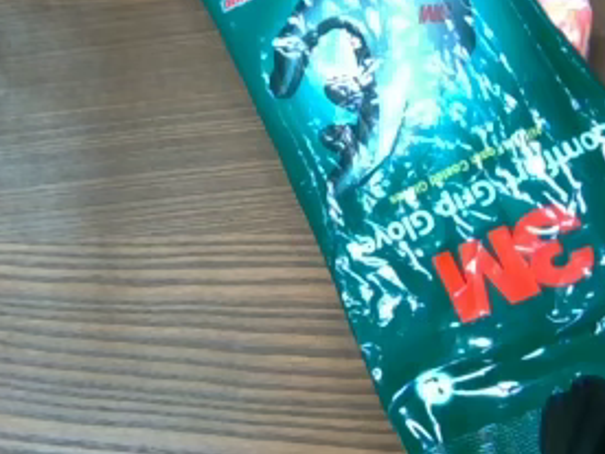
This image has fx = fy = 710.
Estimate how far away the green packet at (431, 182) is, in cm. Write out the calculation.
Physical span ≈ 12.8 cm
Endpoints: (322, 252), (597, 79)
Span in the image = sqrt((597 - 322)^2 + (252 - 79)^2) = 325 px
Depth = focal length * physical span / span in the image = 710 * 12.8 / 325 = 28.0 cm
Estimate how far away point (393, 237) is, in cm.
29.7
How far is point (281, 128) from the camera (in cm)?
32.0
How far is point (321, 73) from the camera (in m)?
0.310
